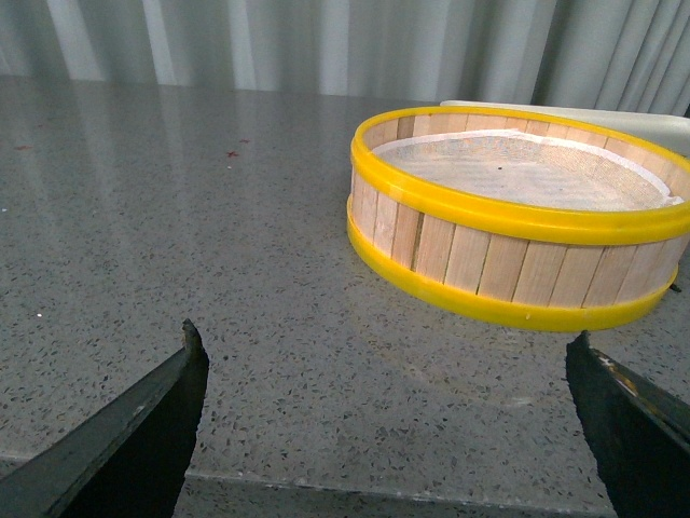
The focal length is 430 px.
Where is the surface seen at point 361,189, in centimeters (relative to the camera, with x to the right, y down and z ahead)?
(1.0, -4.6, 26.2)

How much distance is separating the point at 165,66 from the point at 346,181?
520 mm

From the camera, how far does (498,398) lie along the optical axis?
186 millimetres

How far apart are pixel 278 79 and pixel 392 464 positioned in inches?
28.39

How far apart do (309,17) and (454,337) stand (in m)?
0.658

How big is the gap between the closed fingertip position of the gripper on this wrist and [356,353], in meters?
0.107

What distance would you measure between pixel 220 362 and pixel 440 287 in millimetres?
119

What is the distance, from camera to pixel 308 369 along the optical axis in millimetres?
196

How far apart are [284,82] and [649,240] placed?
67.8 centimetres

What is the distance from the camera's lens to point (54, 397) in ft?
0.578

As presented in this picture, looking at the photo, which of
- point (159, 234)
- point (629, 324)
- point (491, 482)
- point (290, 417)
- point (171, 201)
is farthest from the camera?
point (171, 201)

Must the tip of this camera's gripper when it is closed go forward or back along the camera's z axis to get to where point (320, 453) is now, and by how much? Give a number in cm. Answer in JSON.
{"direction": "forward", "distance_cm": 5.8}

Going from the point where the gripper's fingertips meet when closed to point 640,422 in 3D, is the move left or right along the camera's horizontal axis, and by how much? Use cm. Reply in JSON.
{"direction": "right", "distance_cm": 4.5}

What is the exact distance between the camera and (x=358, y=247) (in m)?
0.277

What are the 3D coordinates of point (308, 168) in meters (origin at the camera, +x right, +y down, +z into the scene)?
(-0.035, -0.095, 0.423)

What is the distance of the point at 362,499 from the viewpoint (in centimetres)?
14.8

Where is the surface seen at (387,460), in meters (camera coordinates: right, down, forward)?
(0.016, 0.072, 0.159)

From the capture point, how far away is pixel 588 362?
0.092 m

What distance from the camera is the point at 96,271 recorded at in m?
0.256

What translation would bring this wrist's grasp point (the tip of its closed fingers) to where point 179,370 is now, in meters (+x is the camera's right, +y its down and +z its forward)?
(-0.041, -0.001, -0.018)

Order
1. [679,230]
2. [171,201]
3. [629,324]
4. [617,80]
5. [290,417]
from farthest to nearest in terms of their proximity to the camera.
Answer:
[617,80]
[171,201]
[629,324]
[679,230]
[290,417]

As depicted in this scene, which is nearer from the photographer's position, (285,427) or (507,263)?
(285,427)

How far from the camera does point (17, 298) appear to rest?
23.1cm

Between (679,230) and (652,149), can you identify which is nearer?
(679,230)

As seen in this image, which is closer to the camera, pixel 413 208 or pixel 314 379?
pixel 314 379

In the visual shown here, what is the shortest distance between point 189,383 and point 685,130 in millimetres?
803

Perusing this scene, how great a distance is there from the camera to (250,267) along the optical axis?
0.267 metres
